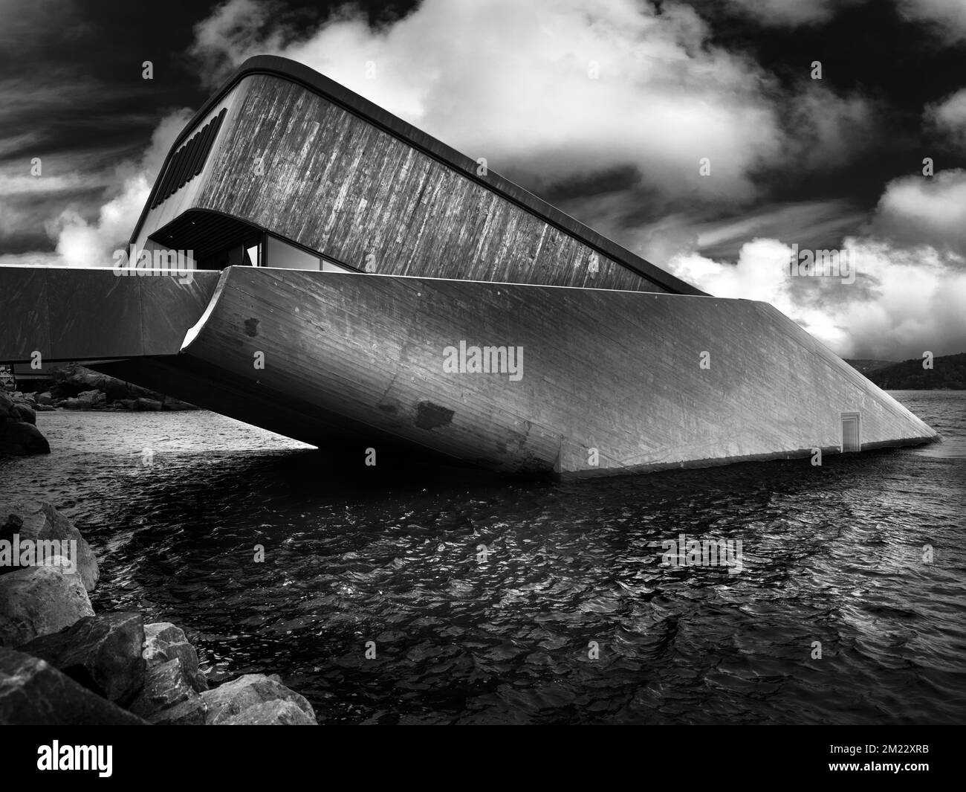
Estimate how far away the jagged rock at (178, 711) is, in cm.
405.1
